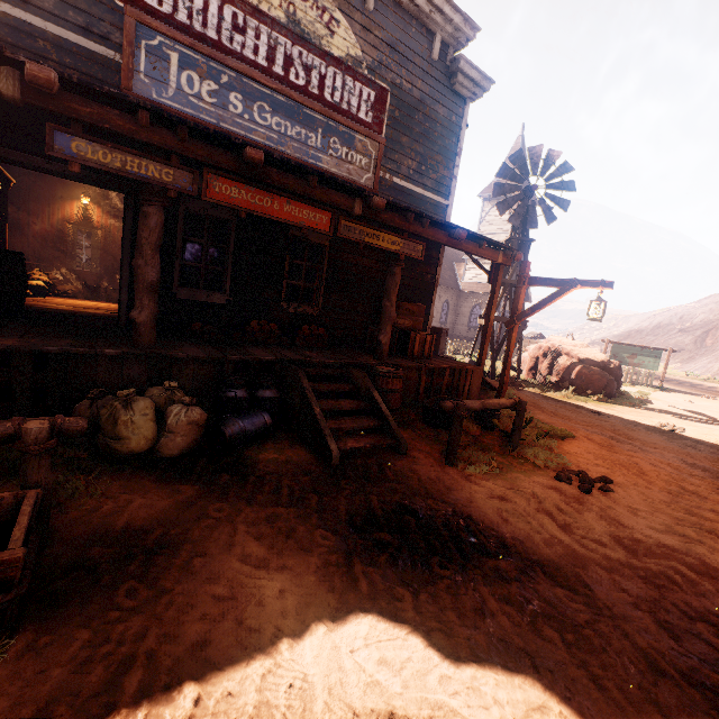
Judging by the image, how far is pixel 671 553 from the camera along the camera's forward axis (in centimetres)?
362

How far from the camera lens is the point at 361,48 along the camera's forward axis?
7.38 meters

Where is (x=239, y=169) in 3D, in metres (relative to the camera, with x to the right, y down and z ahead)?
(-1.54, -2.45, 4.63)

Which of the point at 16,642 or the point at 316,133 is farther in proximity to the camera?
the point at 316,133

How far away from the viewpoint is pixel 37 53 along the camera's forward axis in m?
4.83

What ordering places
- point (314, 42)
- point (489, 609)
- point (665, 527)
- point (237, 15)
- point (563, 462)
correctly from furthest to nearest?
point (314, 42)
point (237, 15)
point (563, 462)
point (665, 527)
point (489, 609)

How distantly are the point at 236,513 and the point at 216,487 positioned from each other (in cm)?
50

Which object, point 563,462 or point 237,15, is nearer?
point 563,462

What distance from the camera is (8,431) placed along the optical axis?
7.55ft

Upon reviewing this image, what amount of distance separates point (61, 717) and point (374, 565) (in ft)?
6.24

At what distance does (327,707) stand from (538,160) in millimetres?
15140

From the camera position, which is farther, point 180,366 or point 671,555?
point 180,366

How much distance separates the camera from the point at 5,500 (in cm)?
220

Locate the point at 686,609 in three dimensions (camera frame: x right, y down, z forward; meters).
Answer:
(2.60, 1.98, 2.85)

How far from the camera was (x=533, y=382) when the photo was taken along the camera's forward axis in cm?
1489

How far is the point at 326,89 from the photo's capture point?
714cm

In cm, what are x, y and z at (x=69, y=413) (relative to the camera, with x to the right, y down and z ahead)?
(-345, 65, 427)

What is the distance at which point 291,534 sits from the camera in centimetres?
306

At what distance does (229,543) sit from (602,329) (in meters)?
78.8

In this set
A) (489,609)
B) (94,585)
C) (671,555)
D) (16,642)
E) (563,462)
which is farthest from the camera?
(563,462)

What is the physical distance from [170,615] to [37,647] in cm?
61

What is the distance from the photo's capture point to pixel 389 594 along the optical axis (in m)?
2.55

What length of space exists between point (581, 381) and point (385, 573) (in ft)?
43.1
